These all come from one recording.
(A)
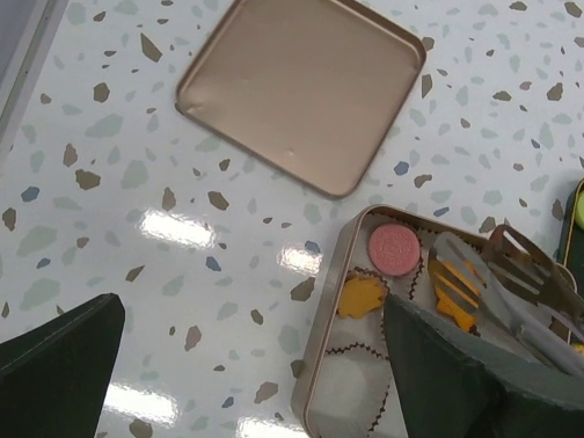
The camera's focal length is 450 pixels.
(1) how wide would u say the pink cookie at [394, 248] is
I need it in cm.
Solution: Around 4.2 centimeters.
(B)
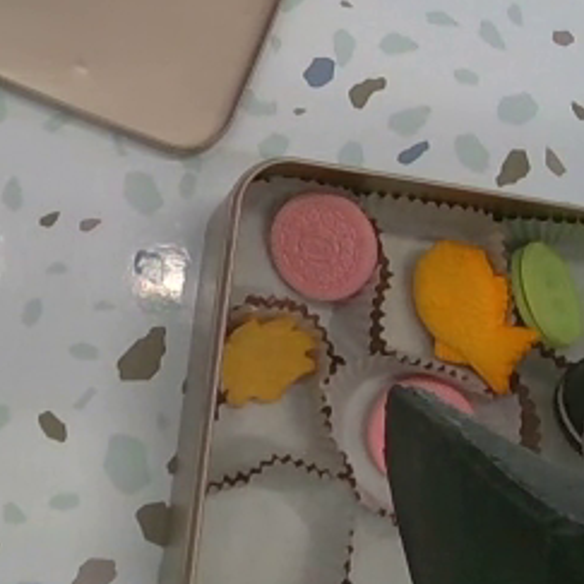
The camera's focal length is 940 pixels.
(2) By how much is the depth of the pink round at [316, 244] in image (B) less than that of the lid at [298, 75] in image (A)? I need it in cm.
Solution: 5.5 centimeters.
